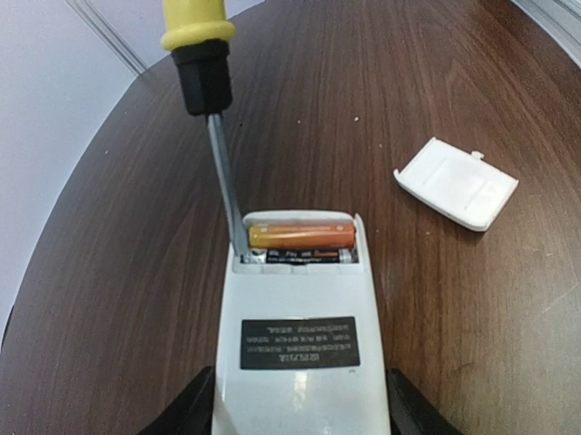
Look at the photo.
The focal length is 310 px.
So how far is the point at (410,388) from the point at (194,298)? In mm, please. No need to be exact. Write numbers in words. One hundred twenty-four millimetres
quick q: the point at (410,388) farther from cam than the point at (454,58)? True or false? False
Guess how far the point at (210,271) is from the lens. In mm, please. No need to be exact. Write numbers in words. One hundred sixty-six millimetres
